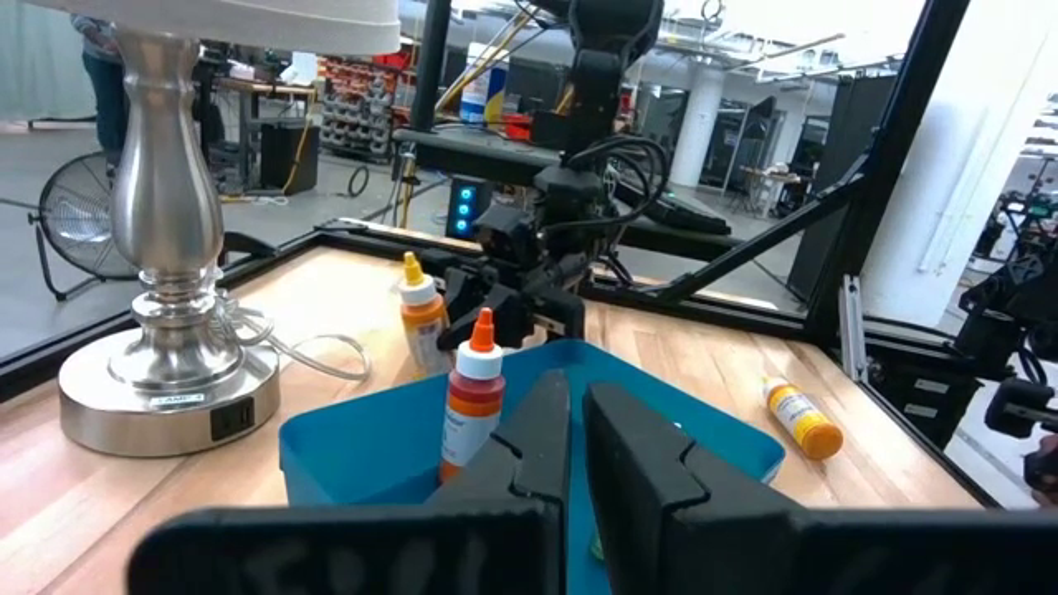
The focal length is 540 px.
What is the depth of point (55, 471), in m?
0.349
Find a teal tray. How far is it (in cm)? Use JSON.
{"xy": [357, 445], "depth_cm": 32.5}
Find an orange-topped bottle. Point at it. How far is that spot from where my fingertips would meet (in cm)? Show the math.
Where the fingertips would meet: pixel (583, 396), depth ≈ 11.0 cm
Orange-topped bottle: pixel (475, 382), depth ≈ 32.4 cm
Forward = object depth - fingertip depth = 32.4 - 11.0 = 21.4 cm
Right of the fingertips ≈ -4.5 cm
Down from the fingertips ≈ 2.9 cm
Distance = sqrt(forward^2 + right^2 + down^2) = sqrt(21.4^2 + (-4.5)^2 + 2.9^2) = 22.1 cm
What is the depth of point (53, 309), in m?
2.041
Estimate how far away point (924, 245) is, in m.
3.418
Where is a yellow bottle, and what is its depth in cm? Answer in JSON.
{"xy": [814, 430], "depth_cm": 52.1}
